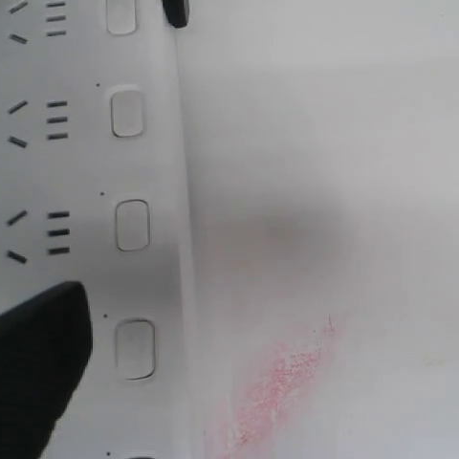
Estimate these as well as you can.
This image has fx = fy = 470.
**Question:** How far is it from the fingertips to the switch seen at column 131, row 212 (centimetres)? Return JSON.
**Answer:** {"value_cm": 7.7}

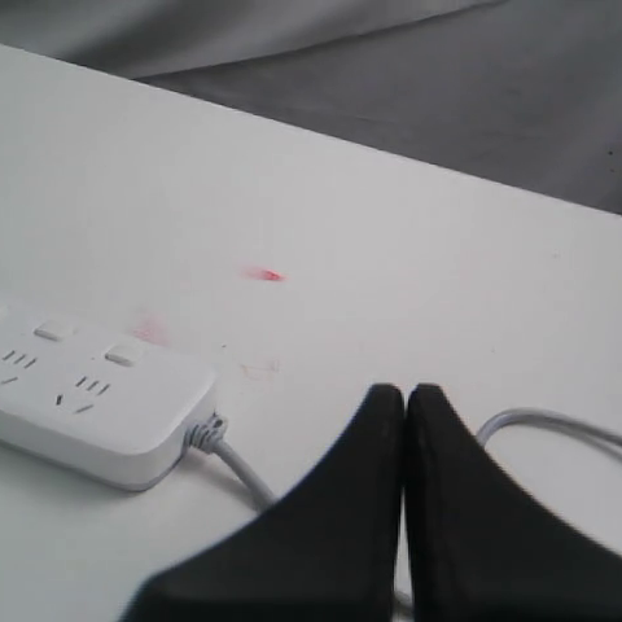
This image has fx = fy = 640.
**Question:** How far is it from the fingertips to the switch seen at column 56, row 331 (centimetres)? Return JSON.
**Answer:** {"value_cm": 28.9}

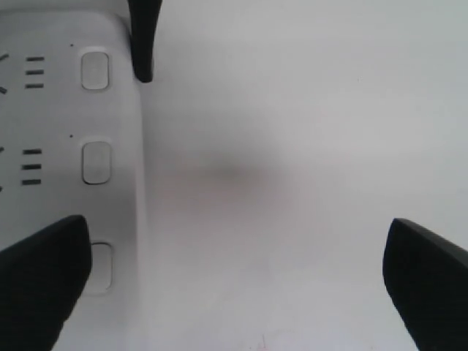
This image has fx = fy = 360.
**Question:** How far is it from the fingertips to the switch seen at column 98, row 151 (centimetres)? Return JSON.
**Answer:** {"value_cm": 7.7}

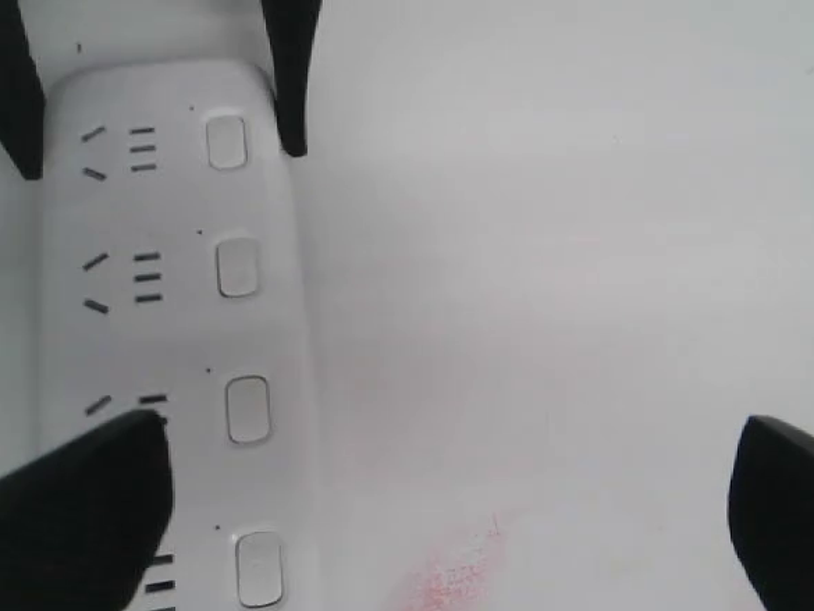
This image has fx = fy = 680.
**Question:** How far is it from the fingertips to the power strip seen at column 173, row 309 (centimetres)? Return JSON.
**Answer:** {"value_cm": 11.8}

